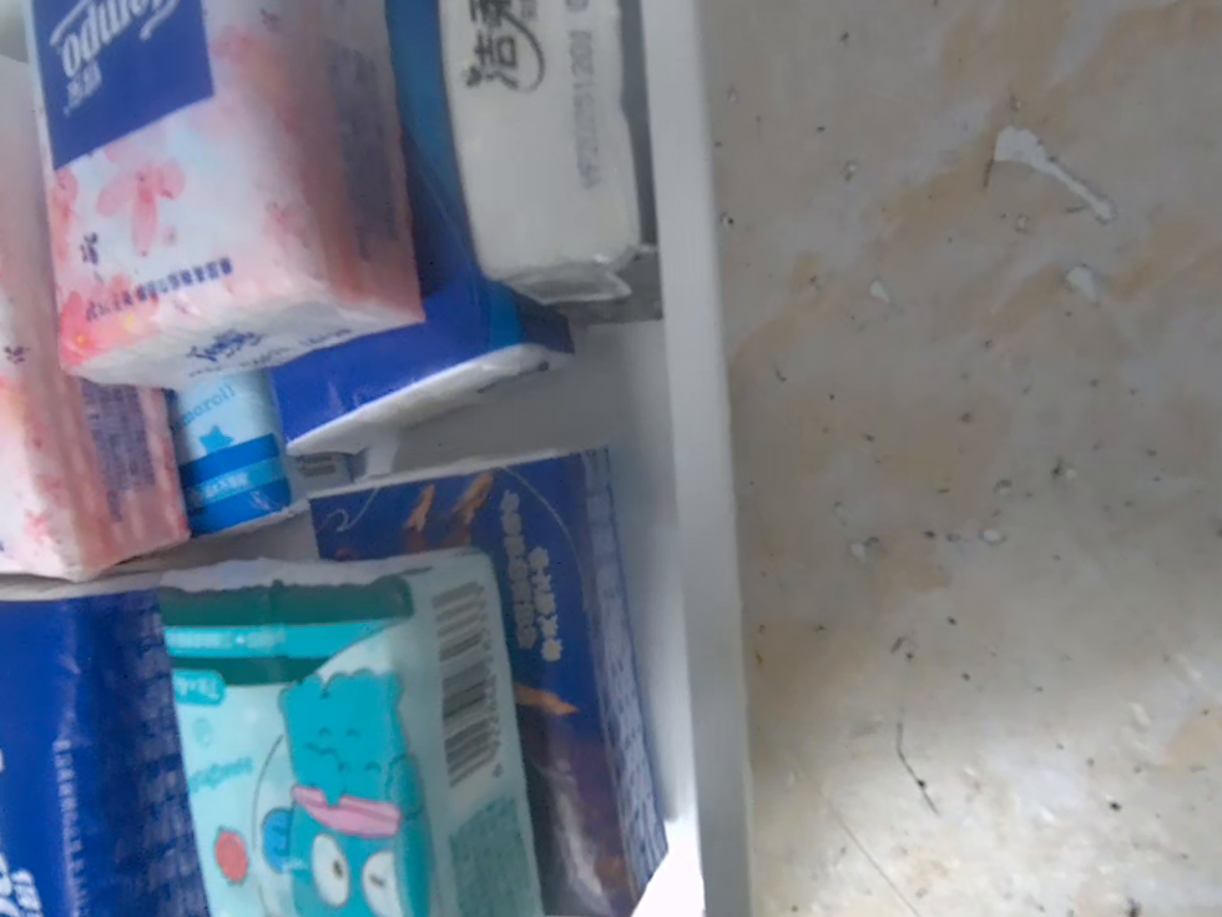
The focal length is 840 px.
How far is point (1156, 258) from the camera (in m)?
0.124
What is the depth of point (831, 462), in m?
0.145
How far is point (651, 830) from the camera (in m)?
0.145
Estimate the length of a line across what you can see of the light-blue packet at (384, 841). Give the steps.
True span ≈ 5.1 cm
Edge pixels: (202, 869), (531, 820)
Apparent span = sqrt((531 - 202)^2 + (869 - 820)^2) = 333 px
